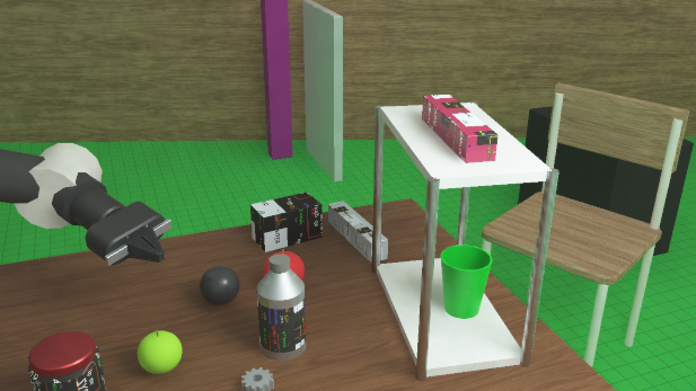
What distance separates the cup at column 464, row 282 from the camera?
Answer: 104.7 cm
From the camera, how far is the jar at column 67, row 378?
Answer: 86.5 cm
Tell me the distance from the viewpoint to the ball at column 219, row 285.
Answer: 110.9 cm
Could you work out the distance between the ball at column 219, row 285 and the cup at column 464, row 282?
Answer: 39.6 cm
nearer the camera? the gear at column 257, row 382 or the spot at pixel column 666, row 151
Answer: the gear at column 257, row 382
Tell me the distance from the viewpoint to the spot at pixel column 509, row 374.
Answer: 98.5 cm
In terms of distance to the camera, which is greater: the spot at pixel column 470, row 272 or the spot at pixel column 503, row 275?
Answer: the spot at pixel column 503, row 275
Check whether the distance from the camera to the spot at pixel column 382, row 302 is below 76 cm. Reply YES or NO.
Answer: NO
